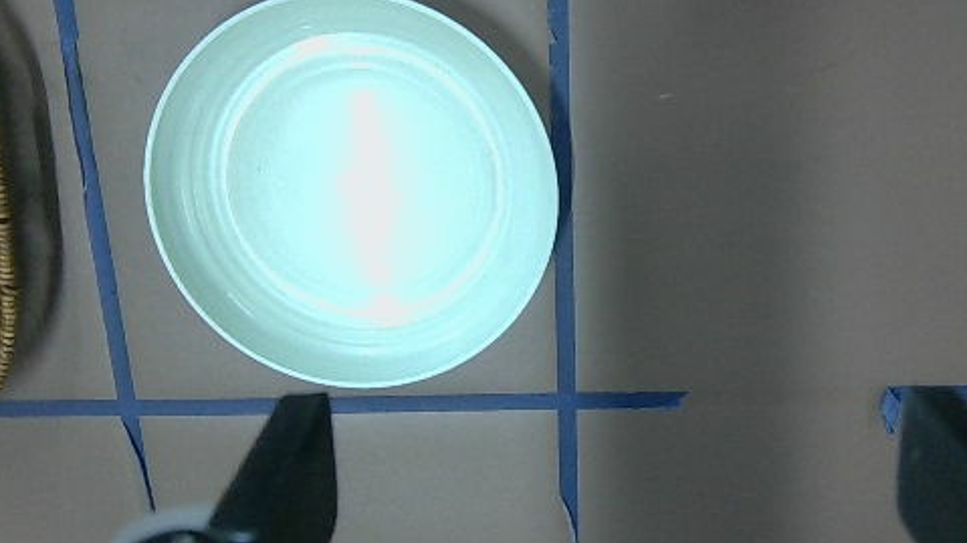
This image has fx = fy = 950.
Q1. please estimate depth for the mint-green plate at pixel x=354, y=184
A rough figure will do. Write numbers in words.
A1. Forty-seven centimetres

Q2. How far to the left or right of where the gripper is pointing is the mint-green plate? A rough figure will do. Write numbers in words.
A2. Eleven centimetres left

